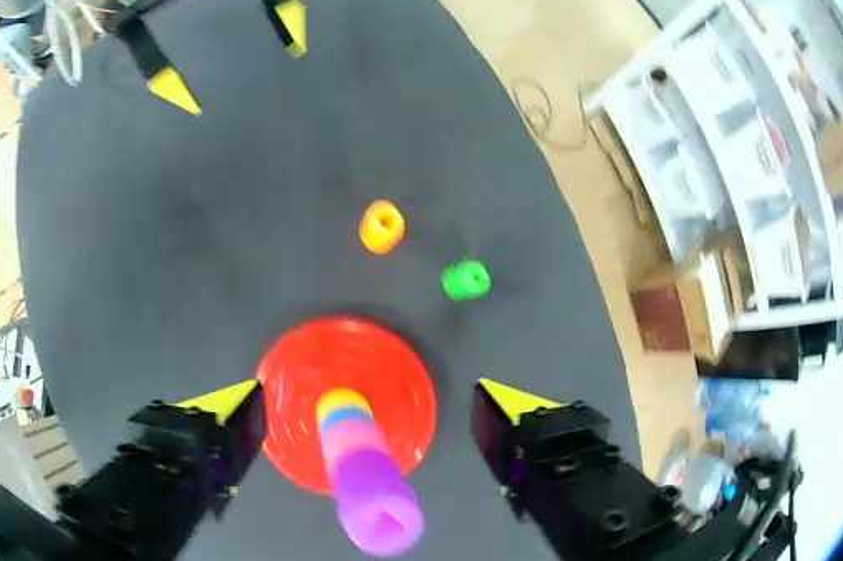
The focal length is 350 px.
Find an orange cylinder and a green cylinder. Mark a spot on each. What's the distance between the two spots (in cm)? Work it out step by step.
Orange cylinder: at (385, 222), depth ≈ 30.0 cm
Green cylinder: at (464, 280), depth ≈ 30.5 cm
Difference in the image plane ≈ 8.6 cm
Depth difference = 30.5 - 30.0 = 0.5 cm
Total distance = √(difference in the image plane² + depth difference²) = √(8.6² + 0.5²) = 8.6 cm
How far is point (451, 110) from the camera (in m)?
0.37
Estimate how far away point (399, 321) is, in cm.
32.9
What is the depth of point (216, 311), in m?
0.31
